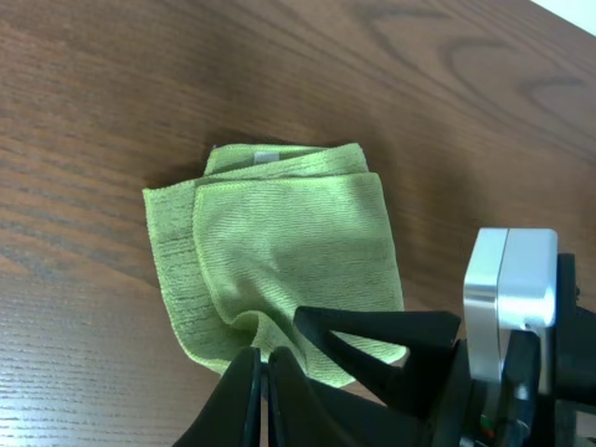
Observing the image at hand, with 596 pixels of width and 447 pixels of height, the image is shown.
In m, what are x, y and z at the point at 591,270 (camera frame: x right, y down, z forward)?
(0.308, 0.049, 0.452)

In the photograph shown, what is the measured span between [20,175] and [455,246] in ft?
1.099

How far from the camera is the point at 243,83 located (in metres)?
0.289

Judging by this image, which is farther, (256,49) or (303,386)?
(256,49)

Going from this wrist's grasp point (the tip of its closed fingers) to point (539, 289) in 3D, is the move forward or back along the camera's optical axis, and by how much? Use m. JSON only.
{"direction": "forward", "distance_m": 0.023}

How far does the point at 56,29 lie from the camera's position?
23.5cm

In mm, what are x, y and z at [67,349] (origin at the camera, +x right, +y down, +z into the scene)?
(-134, 73, 221)

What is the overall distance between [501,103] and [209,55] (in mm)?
293

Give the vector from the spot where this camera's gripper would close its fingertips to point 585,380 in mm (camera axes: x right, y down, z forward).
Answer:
(87, 9, 21)

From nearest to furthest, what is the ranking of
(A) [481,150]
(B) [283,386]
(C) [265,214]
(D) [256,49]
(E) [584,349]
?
1. (B) [283,386]
2. (E) [584,349]
3. (C) [265,214]
4. (D) [256,49]
5. (A) [481,150]

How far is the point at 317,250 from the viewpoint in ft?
0.946

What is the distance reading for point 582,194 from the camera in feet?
1.502

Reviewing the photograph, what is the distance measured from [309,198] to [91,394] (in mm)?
186

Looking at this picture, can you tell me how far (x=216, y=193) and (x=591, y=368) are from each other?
202 mm

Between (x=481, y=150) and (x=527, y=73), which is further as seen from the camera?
(x=527, y=73)

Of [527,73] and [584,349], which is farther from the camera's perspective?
[527,73]

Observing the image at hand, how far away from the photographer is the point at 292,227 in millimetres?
281

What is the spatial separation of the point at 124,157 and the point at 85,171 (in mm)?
26

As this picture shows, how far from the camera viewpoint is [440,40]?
38.4 centimetres

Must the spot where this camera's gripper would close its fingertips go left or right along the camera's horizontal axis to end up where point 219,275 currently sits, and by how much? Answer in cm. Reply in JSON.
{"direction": "left", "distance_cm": 4.1}

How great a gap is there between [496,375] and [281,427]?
0.095 m

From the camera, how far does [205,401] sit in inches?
10.03

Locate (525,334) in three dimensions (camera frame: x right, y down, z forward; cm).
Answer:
(6.4, 3.1, 11.9)

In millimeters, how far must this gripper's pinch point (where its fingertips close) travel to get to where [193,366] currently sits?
179

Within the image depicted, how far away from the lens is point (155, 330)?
245 millimetres

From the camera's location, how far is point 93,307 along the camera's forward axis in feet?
0.755

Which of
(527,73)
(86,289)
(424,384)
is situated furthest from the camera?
(527,73)
